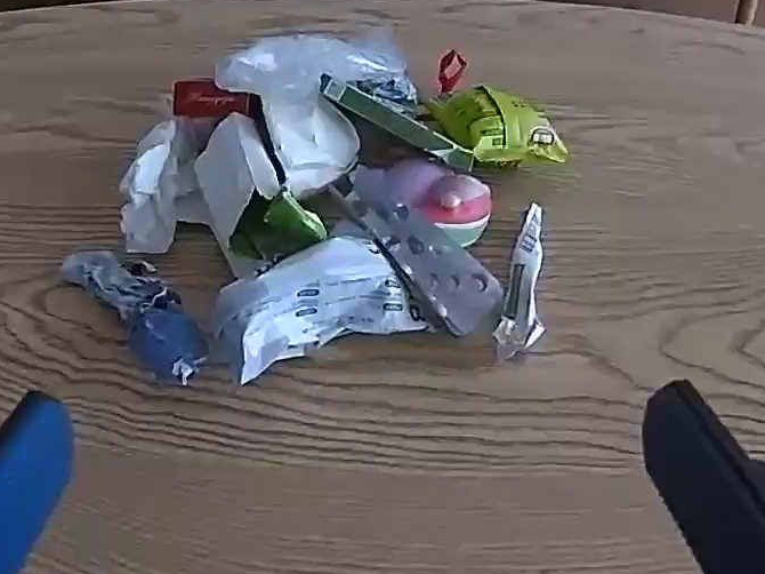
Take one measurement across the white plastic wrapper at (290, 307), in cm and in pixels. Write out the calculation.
Actual size ≈ 9.8 cm
Endpoints: (213, 331), (397, 276)
Size in the image = √((397 − 213)² + (331 − 276)²) = 192 px
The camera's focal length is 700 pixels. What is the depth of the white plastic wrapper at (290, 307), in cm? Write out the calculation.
Distance = focal length × actual size / size in the image = 700 × 9.8 / 192 = 35.7 cm
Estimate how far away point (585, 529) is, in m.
0.291
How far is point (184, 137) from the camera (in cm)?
44.7
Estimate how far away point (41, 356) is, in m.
0.367
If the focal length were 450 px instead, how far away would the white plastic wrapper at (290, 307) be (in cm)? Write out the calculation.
Distance = focal length × actual size / size in the image = 450 × 9.8 / 192 = 23.0 cm
